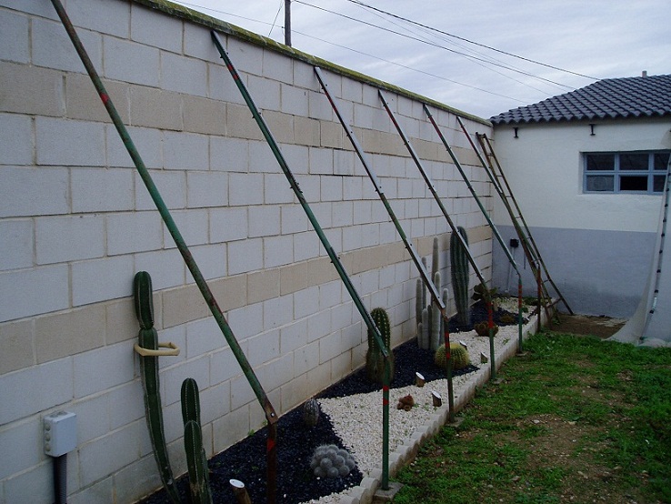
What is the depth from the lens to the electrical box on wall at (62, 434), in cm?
294.9
